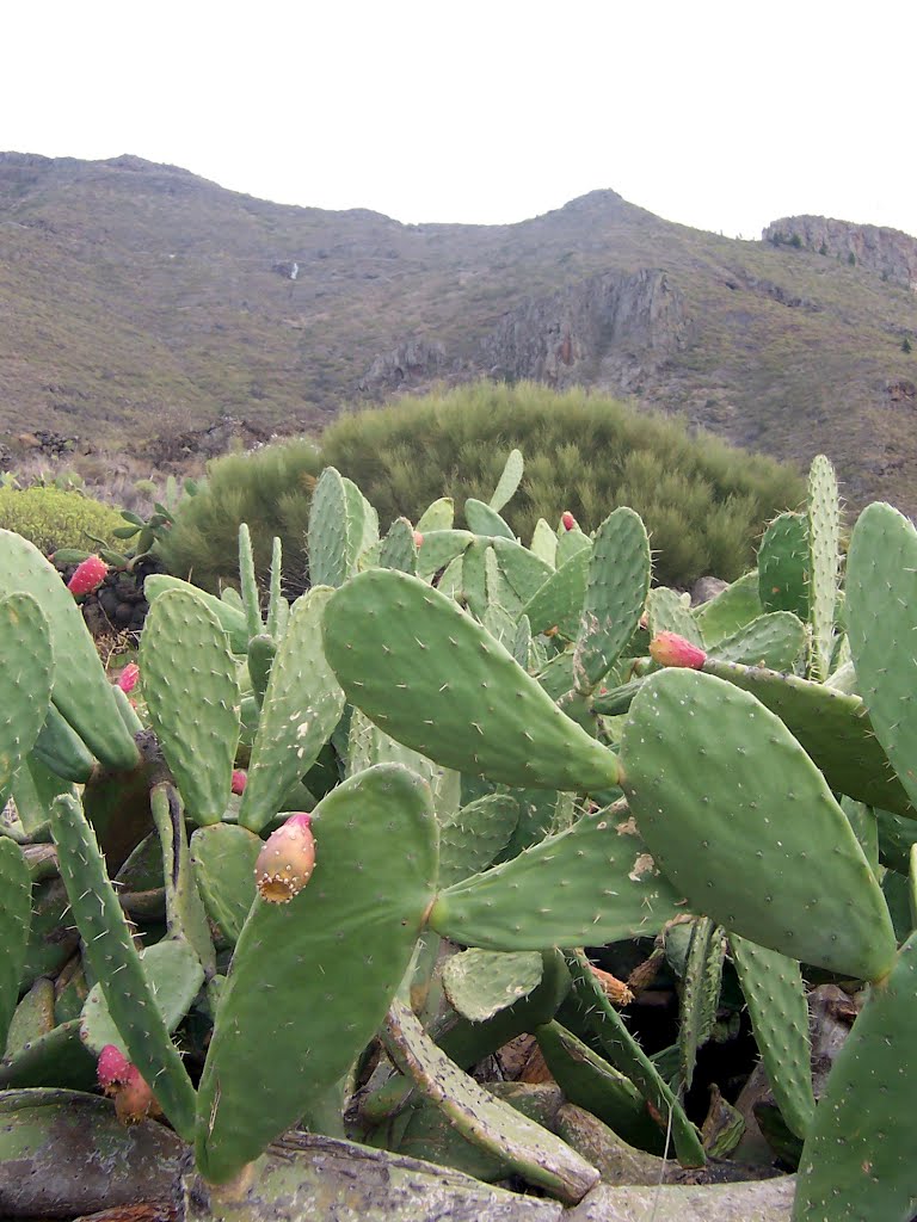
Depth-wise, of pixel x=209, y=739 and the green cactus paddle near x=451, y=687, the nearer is the green cactus paddle near x=451, y=687.
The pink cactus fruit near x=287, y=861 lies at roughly 3.2 feet from the camera.
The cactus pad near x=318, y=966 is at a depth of 3.5 feet.
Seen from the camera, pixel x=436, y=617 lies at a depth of 4.0 feet.
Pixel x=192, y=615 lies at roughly 5.1 feet from the camera.
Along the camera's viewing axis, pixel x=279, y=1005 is 3.5 feet out.
